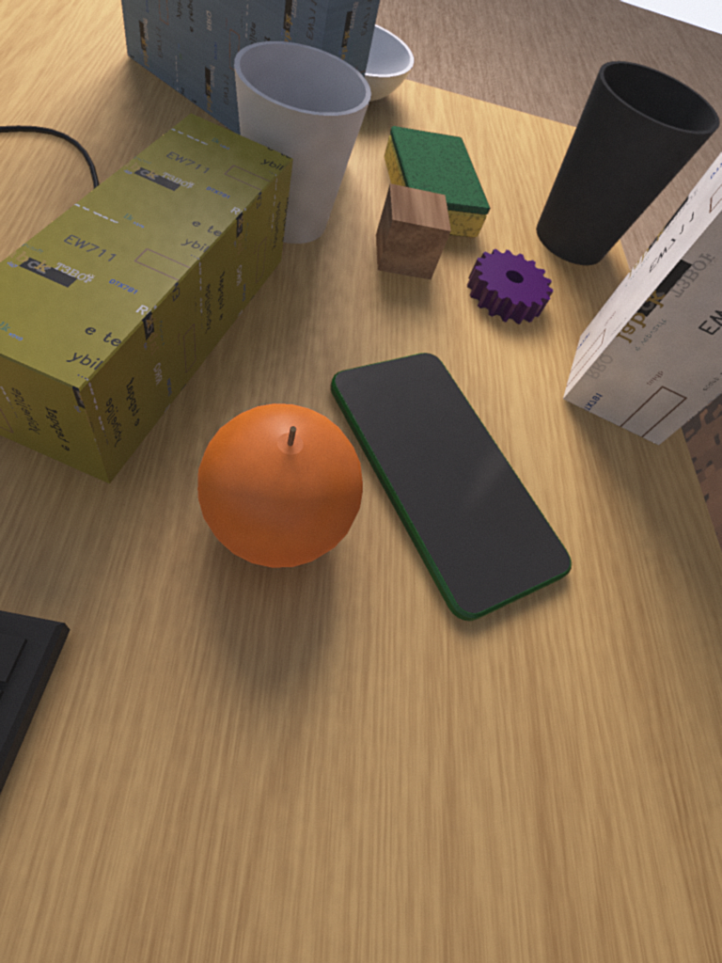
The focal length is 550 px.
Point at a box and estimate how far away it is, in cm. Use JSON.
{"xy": [135, 292], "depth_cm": 23.7}
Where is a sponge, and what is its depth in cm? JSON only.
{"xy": [439, 174], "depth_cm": 42.4}
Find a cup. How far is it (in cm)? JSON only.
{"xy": [299, 129], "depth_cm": 31.0}
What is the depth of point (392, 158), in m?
0.443
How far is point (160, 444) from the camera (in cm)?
28.3
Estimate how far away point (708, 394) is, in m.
0.322
